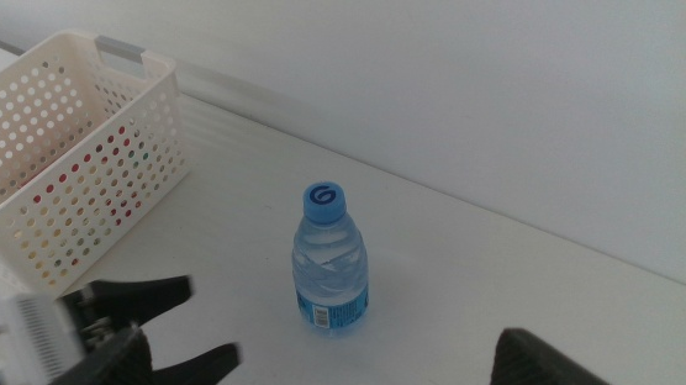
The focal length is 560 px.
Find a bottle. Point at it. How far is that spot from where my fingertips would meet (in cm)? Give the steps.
Where the fingertips would meet: pixel (322, 369), depth ≈ 11.9 cm
Bottle: pixel (328, 254), depth ≈ 43.0 cm
Forward = object depth - fingertip depth = 43.0 - 11.9 = 31.1 cm
Right of the fingertips ≈ 2.2 cm
Down from the fingertips ≈ -0.6 cm
Total distance = √(forward² + right² + down²) = √(31.1² + 2.2² + (-0.6)²) = 31.2 cm
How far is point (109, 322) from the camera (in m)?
0.404
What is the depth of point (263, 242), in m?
0.603
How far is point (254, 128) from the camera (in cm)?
72.5
